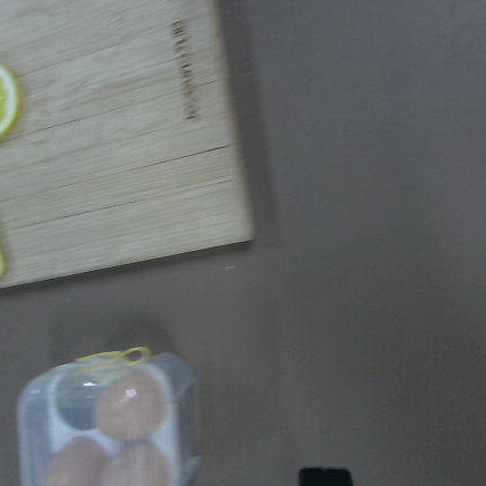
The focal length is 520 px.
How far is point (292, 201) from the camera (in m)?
0.348
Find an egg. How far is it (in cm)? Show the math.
Position in the image: (130, 407)
Edge pixels: (108, 385), (153, 430)
Apparent size = sqrt((153 - 108)**2 + (430 - 385)**2) = 64 px
Real size ~ 4.1 cm
Depth = focal length * real size / apparent size = 520 * 4.1 / 64 = 33.3 cm
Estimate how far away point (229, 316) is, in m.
0.361
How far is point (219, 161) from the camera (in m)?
0.345
